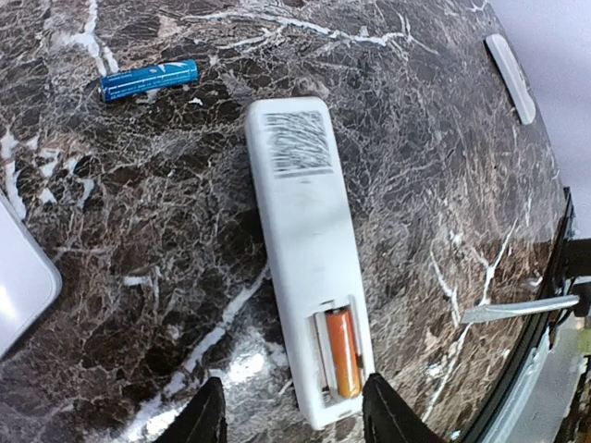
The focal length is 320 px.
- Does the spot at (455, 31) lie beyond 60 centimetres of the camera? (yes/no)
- no
